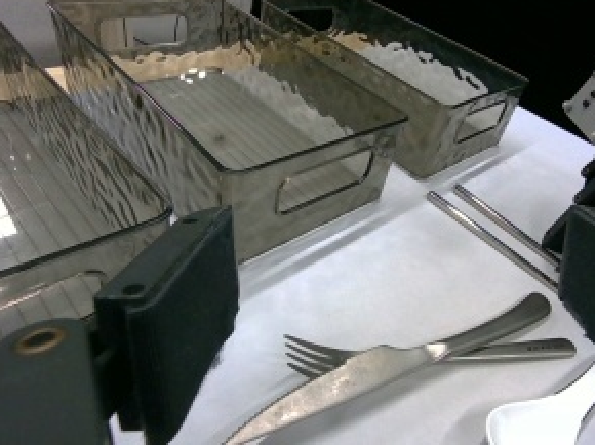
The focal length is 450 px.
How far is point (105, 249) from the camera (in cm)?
18.0
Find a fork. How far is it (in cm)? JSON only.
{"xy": [319, 357], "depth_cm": 24.3}
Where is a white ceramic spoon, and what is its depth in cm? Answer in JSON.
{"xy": [538, 421], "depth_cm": 23.5}
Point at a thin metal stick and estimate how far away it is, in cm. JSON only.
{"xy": [435, 199], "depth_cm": 38.5}
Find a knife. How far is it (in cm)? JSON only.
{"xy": [382, 363], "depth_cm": 23.3}
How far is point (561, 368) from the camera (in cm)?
27.5
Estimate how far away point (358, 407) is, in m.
0.227
